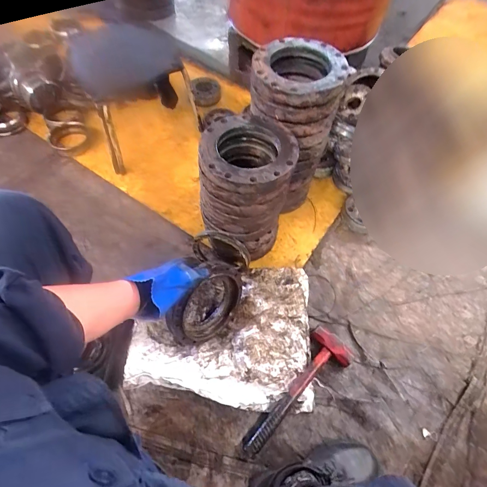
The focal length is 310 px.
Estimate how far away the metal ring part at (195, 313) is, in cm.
72.4
